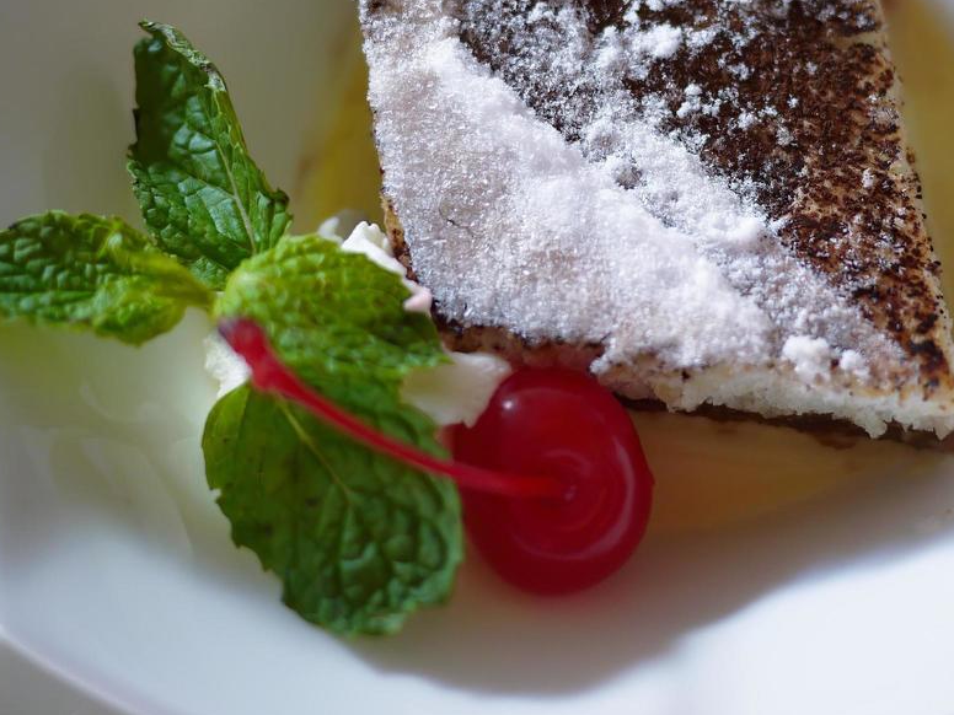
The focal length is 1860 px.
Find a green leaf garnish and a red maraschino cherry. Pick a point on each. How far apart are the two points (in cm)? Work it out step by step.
Green leaf garnish: pixel (319, 471), depth ≈ 18.5 cm
Red maraschino cherry: pixel (514, 466), depth ≈ 19.6 cm
Gap in the image plane ≈ 1.8 cm
Depth gap = 19.6 − 18.5 = 1.1 cm
Total distance = √(gap in the image plane² + depth gap²) = √(1.8² + 1.1²) = 2.1 cm
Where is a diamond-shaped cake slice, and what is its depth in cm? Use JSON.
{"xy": [644, 124], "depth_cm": 20.9}
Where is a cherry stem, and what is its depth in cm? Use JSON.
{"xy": [366, 434], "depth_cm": 18.2}
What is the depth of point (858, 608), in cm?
18.9
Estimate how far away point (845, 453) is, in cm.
21.7
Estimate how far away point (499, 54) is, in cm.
21.3
